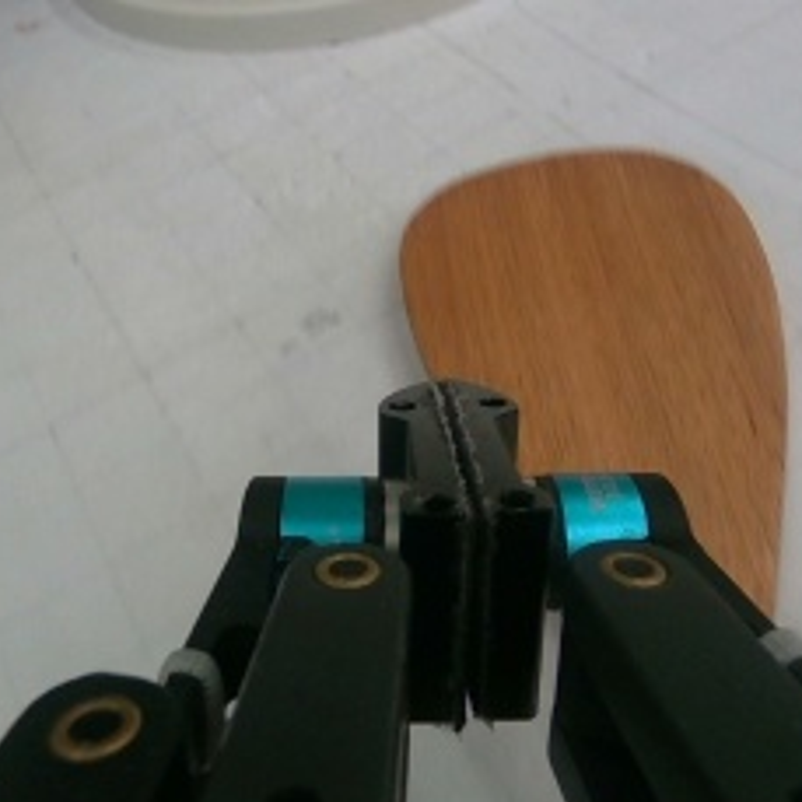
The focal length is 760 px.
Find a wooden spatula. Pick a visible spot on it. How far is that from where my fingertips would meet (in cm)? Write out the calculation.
Where the fingertips would meet: at (424, 463), depth ~ 11.2 cm
Wooden spatula: at (590, 274), depth ~ 16.7 cm
Ahead = object depth - fingertip depth = 16.7 - 11.2 = 5.5 cm
Right of the fingertips ~ 4.1 cm
Down from the fingertips ~ -3.8 cm
Distance = sqrt(ahead**2 + right**2 + down**2) = sqrt(5.5**2 + 4.1**2 + (-3.8)**2) = 7.8 cm
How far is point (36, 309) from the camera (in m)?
0.19
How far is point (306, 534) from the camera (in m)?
0.08
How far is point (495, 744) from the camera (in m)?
0.12
